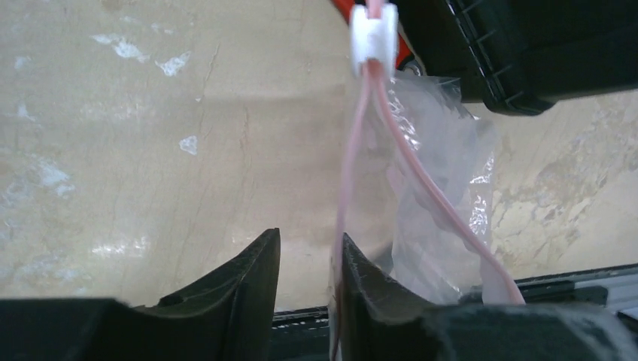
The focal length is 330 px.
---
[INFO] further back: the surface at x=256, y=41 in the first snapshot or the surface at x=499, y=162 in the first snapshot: The surface at x=499, y=162 in the first snapshot
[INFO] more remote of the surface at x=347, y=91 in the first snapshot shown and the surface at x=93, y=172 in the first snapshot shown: The surface at x=347, y=91 in the first snapshot shown
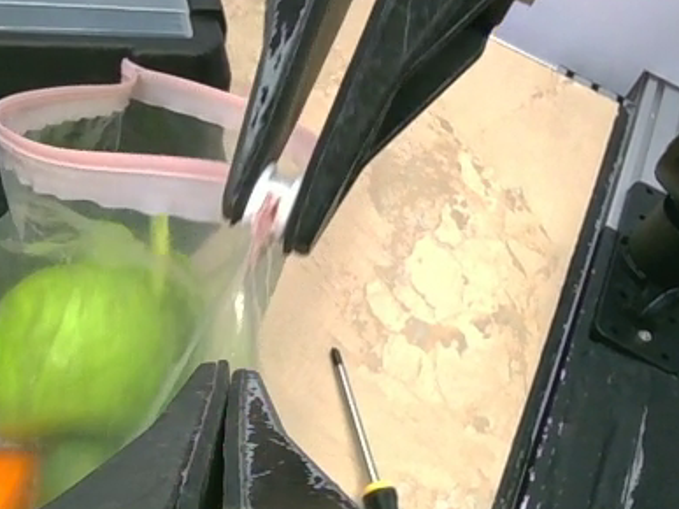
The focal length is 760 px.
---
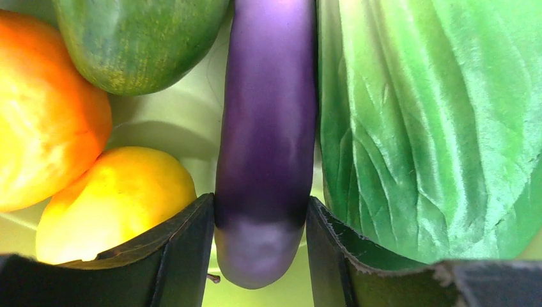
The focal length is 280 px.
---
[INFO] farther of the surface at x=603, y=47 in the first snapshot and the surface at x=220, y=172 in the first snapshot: The surface at x=220, y=172 in the first snapshot
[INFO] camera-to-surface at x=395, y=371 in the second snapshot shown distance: 519 mm
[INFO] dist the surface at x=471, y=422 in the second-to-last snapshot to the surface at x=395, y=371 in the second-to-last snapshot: 59 mm
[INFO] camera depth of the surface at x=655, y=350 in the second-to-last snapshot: 586 mm
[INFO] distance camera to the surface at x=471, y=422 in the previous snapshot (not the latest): 512 mm
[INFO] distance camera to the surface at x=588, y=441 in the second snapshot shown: 525 mm
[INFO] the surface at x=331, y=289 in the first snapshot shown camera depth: 367 mm
